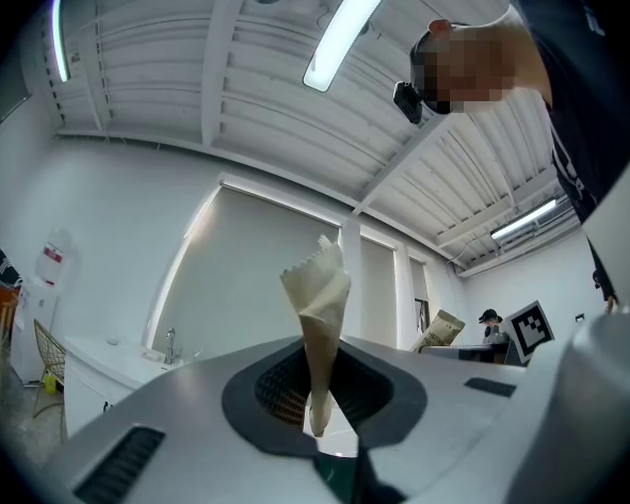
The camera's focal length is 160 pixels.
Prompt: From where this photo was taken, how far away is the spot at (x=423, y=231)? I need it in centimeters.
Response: 257.9 centimeters

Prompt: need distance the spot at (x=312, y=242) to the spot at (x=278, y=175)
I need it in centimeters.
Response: 91.2 centimeters

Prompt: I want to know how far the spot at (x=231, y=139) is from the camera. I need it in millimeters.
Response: 1585 millimeters

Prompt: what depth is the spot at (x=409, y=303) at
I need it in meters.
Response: 2.022 meters

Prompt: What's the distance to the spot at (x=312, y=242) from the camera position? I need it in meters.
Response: 1.989 meters

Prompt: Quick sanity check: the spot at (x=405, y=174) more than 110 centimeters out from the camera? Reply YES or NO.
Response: YES

